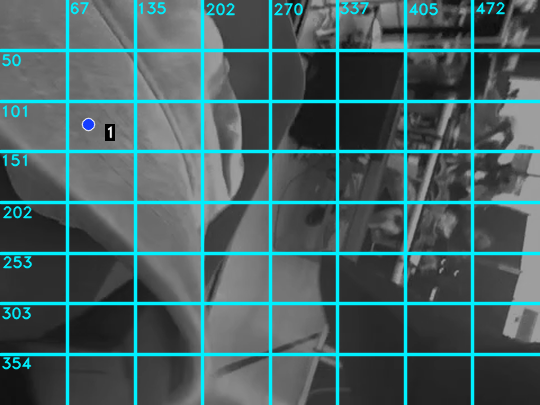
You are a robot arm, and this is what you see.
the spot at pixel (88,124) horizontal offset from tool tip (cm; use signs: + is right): -4.3
